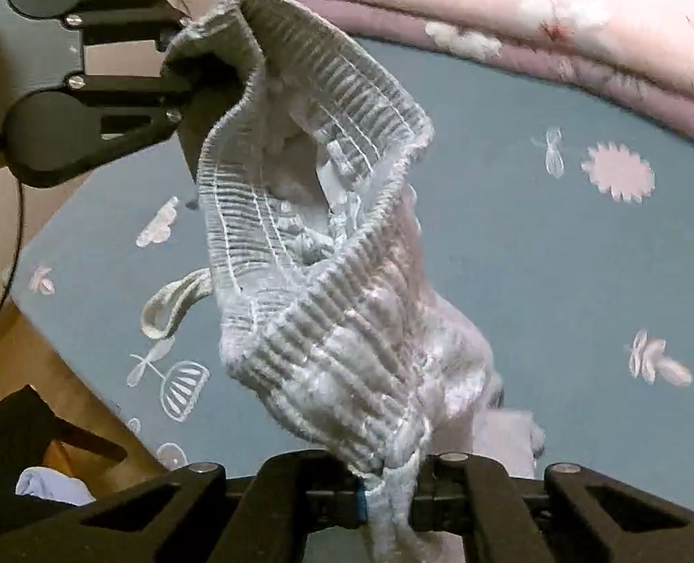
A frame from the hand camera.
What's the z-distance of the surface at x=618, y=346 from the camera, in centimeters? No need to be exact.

66 cm

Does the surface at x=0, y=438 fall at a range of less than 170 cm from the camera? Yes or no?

yes

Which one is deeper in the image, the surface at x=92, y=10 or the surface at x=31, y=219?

the surface at x=31, y=219

